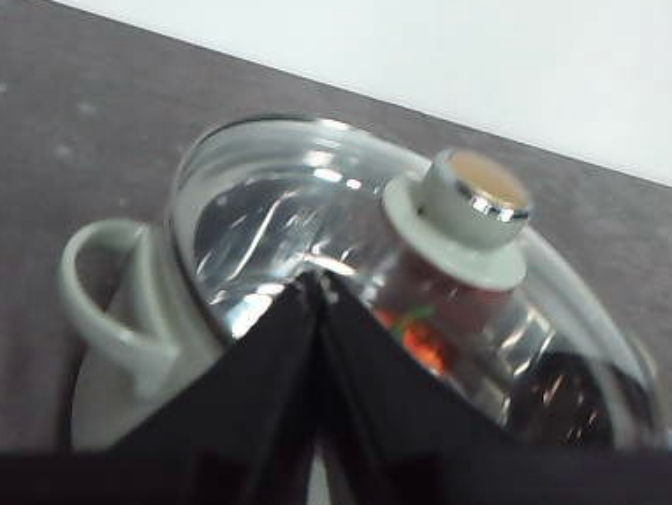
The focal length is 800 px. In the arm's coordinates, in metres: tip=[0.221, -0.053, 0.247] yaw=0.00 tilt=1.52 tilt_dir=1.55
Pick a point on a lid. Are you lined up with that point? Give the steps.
Lid: pixel (280, 197)
Spot straight below the gripper: below the picture
Gap right in the picture: about 0.032 m
Gap up in the picture: about 0.258 m
Picture right, in the arm's axes = (cos(yaw), sin(yaw)) = (cos(0.00), sin(0.00)) = (1.000, 0.000)
Picture up, in the arm's axes = (-sin(yaw), cos(yaw)) = (0.000, 1.000)
Move = gap right * picture right + gap up * picture up = 0.032 * (1.000, 0.000) + 0.258 * (0.000, 1.000) = (0.032, 0.258) m
New position = tip + move = (0.221, -0.053) + (0.032, 0.258) = (0.253, 0.205) m
Distance to move = sqrt(0.032^2 + 0.258^2) = 0.260 m
Lined up (within 0.02 m)? 0.260 >= 0.02, so no
